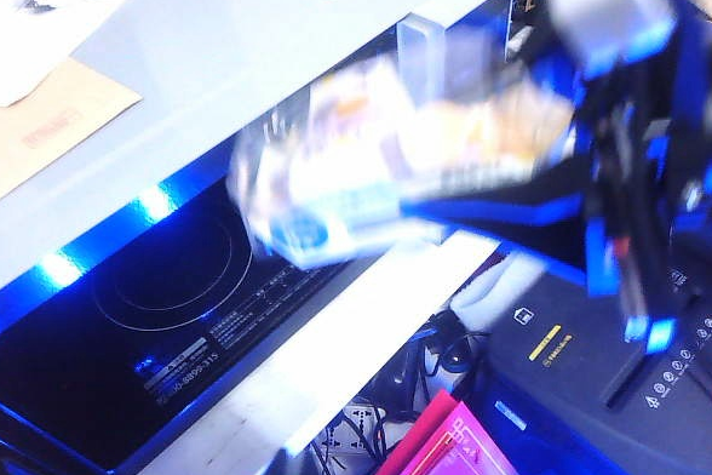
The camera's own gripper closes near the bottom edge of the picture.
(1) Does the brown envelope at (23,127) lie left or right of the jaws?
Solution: The answer is left.
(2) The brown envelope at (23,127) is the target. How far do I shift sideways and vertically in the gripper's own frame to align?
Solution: It's 19.2 centimetres left and 2.6 centimetres down in the gripper's frame.
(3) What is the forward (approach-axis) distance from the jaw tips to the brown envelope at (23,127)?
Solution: 26.3 centimetres or so.
